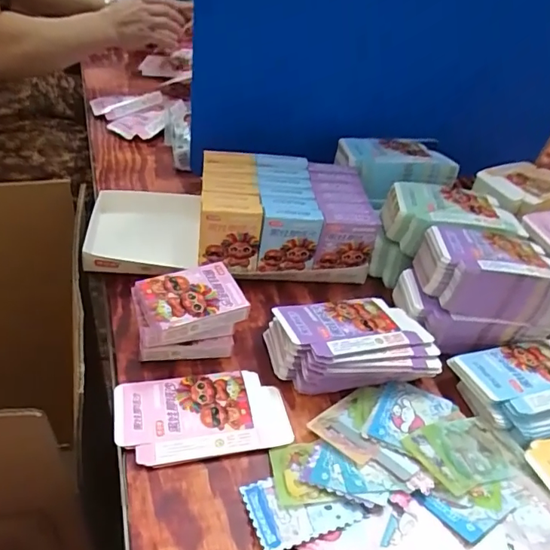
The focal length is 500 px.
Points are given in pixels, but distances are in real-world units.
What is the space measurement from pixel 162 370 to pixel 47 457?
0.592ft

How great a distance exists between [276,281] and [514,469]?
12.28 inches

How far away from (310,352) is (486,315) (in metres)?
0.198

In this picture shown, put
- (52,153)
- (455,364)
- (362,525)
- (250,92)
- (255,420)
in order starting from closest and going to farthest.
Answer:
(362,525) < (255,420) < (455,364) < (250,92) < (52,153)

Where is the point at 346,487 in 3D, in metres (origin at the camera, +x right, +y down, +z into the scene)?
(0.057, 0.171, 0.401)

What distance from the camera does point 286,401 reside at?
0.483 m

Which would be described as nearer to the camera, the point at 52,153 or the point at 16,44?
the point at 16,44

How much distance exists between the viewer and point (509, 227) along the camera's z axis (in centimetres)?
58.1

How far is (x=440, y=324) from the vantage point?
525 millimetres

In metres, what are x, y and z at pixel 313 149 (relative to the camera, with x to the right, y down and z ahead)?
(0.059, -0.191, 0.766)

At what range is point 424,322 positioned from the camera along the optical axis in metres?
0.538

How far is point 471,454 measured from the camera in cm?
43.2

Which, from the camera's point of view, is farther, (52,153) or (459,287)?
(52,153)

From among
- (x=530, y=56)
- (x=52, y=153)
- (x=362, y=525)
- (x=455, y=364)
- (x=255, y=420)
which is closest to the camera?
(x=362, y=525)

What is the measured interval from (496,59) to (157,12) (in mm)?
536

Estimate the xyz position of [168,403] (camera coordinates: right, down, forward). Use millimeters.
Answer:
(-97, 117, 456)

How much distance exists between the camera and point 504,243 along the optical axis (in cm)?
55.0

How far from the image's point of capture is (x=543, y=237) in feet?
1.909

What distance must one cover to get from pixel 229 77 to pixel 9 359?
1.624 feet

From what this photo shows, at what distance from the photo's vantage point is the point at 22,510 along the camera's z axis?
1.754 feet

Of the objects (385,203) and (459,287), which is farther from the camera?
(385,203)

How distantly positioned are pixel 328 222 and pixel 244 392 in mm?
206

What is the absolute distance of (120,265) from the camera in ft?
1.844
